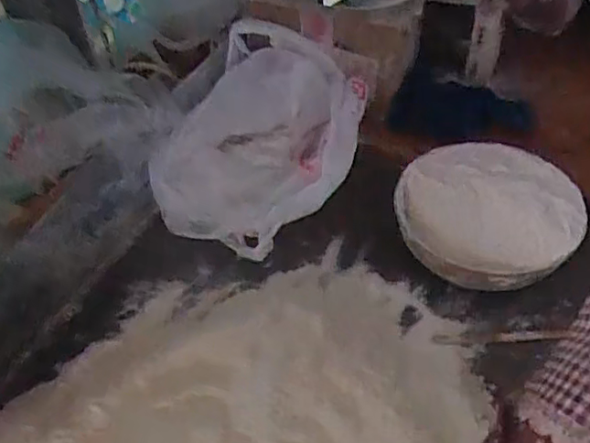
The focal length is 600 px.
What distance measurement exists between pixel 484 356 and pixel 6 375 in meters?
0.456

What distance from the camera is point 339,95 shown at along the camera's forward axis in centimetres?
70.2

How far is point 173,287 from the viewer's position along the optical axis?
62.9cm

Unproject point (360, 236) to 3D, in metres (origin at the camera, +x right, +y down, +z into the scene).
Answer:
(0.075, 0.017, 0.686)

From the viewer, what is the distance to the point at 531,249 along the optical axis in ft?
1.934

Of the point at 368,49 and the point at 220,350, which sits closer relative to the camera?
the point at 220,350

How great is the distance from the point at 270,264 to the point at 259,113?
211 mm

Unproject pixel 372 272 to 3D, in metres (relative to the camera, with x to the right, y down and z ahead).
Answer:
(0.083, 0.054, 0.643)

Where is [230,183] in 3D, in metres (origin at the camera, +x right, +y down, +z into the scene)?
(-0.070, -0.041, 0.649)

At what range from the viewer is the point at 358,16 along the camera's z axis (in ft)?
2.151

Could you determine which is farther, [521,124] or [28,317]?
[521,124]

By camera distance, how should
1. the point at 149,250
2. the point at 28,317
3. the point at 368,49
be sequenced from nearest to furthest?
the point at 28,317, the point at 149,250, the point at 368,49

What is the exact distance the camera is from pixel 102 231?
63.9 cm

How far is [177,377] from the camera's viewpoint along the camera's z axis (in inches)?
21.51

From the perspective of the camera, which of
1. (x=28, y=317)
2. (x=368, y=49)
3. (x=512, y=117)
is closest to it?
(x=28, y=317)

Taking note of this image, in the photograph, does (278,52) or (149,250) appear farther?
(278,52)

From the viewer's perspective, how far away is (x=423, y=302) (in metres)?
0.623

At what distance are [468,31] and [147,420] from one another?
64.6 cm

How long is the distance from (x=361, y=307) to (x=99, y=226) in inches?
11.21

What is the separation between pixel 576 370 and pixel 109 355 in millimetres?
424

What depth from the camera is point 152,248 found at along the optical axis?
0.641 meters

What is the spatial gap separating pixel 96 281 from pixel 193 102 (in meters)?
0.239

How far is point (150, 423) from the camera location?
0.519m
